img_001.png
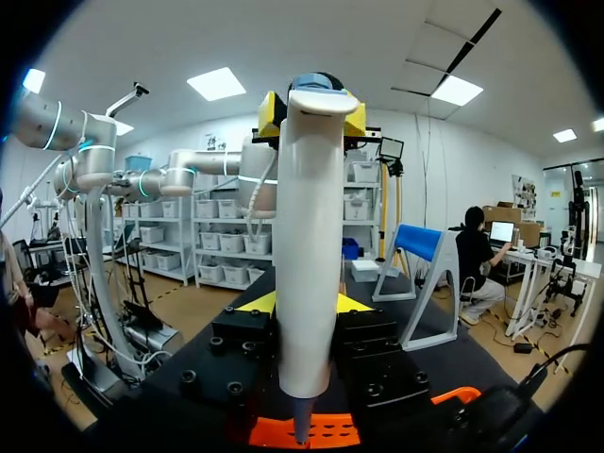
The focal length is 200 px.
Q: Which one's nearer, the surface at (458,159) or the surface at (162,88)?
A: That would be the surface at (162,88).
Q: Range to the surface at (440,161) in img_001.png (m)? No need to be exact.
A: 2.5 meters from the camera.
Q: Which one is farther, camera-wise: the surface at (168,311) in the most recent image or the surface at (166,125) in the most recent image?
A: The surface at (166,125) in the most recent image is deeper.
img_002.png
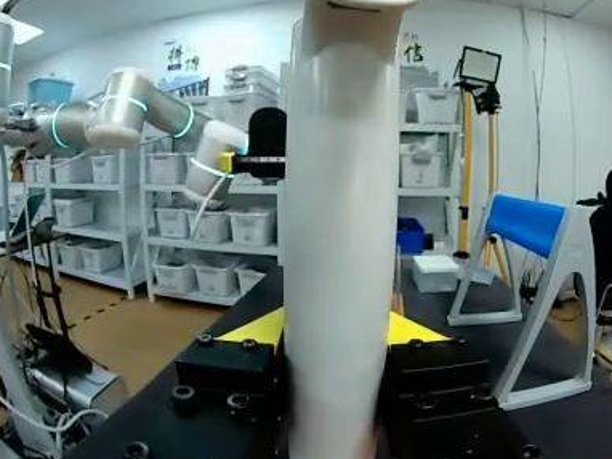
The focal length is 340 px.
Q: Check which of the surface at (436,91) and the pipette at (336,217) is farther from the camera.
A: My answer is the surface at (436,91).
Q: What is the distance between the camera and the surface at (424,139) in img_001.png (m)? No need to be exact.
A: 2.5 meters or so.
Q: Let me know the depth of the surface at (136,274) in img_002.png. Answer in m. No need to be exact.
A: It's 2.8 meters away.
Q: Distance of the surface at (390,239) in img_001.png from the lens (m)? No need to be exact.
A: The depth is 2.5 meters.
